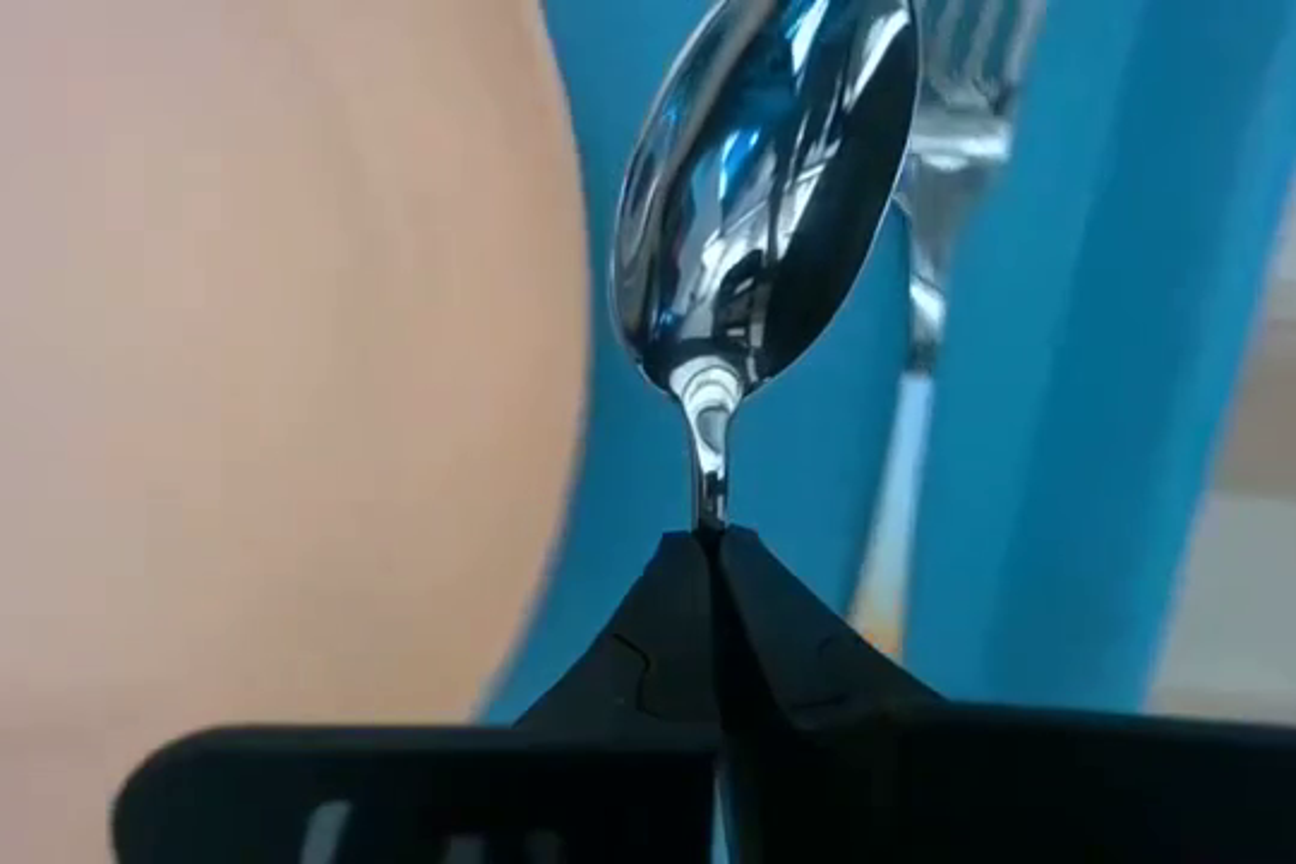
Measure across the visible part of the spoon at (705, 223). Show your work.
True span ~ 3.3 cm
Edges: (622, 189), (851, 284)
Apparent span = sqrt((851 - 622)**2 + (284 - 189)**2) = 248 px
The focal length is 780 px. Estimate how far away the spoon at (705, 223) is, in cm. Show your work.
Distance from the camera = focal length * true span / apparent span = 780 * 3.3 / 248 = 10.4 cm
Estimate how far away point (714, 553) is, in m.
0.098
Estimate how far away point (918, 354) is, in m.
0.153
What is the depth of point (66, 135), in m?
0.147
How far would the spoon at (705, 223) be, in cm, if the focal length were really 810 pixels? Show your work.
Distance from the camera = focal length * true span / apparent span = 810 * 3.3 / 248 = 10.8 cm
